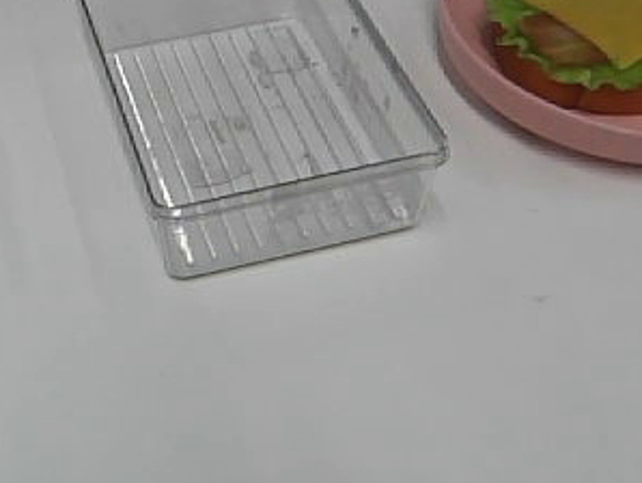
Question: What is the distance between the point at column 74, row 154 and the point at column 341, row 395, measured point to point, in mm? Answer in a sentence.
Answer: distance from the point at column 74, row 154 to the point at column 341, row 395 is roughly 191 millimetres

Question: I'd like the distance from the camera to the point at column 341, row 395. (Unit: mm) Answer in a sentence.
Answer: The point at column 341, row 395 appears at a camera distance of 432 millimetres.

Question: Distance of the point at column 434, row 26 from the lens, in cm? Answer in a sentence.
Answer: From where the picture was taken, the point at column 434, row 26 is about 60.8 centimetres away.

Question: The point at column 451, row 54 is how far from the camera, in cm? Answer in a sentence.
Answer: The range from the camera to the point at column 451, row 54 is 56.4 centimetres.

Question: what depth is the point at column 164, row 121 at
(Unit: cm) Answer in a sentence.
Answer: The point at column 164, row 121 sits 54.2 centimetres from the camera.

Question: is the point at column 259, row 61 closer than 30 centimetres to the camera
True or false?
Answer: False.

